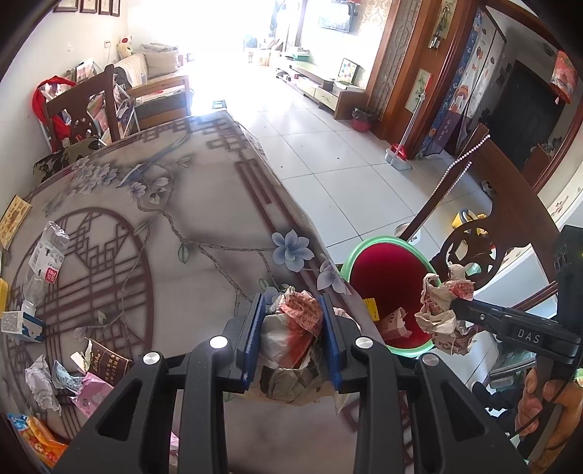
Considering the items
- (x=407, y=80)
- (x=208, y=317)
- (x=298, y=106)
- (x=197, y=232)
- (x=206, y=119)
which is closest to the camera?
(x=208, y=317)

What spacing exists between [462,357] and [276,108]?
2.833m

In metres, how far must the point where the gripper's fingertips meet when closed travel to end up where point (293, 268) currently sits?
0.158

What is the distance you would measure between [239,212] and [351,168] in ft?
5.123

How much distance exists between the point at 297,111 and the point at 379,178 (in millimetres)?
1291

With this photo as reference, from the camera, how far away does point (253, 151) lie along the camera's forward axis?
0.419 metres

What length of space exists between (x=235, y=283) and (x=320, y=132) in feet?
6.814

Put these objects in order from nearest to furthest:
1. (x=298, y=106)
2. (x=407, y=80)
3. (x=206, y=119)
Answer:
(x=206, y=119) → (x=407, y=80) → (x=298, y=106)

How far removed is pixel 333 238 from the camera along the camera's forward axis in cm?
125.8

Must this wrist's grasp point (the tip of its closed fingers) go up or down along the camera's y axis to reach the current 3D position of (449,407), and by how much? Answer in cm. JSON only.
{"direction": "down", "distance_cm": 1.7}

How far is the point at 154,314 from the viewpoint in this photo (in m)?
0.228

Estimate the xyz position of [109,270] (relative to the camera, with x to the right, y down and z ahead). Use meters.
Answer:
(-0.265, 0.036, 0.244)

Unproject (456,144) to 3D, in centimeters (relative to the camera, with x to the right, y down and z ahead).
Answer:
(221.5, -136.1, 216.7)

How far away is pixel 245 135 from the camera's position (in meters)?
0.455

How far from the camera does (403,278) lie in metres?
0.472

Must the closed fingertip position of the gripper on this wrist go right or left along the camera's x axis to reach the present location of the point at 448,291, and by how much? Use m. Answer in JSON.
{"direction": "right", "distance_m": 0.146}

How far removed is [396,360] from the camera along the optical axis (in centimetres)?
6.9

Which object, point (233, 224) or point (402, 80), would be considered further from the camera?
point (402, 80)

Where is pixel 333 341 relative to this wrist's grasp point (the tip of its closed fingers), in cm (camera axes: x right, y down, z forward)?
(1.7, 0.3, -4.9)

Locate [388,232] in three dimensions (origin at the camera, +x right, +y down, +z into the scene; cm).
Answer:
(62.8, -8.5, 135.0)

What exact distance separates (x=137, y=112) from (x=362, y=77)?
93.85 inches

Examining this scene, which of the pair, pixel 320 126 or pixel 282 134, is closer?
pixel 282 134

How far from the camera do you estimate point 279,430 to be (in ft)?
0.585

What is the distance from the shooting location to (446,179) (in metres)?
0.436

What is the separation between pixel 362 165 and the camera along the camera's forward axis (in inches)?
68.15

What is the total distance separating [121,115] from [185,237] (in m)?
1.458

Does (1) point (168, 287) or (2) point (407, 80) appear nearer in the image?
(1) point (168, 287)
